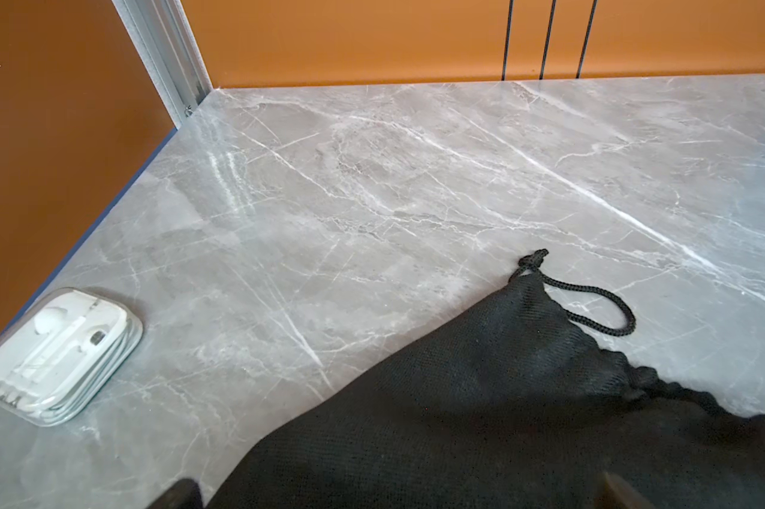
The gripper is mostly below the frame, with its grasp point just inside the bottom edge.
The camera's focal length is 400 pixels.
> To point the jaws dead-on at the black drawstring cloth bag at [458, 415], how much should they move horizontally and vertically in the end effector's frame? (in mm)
right: 21 millimeters, down: 23 millimeters
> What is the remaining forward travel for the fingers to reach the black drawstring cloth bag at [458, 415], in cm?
approx. 4.6 centimeters
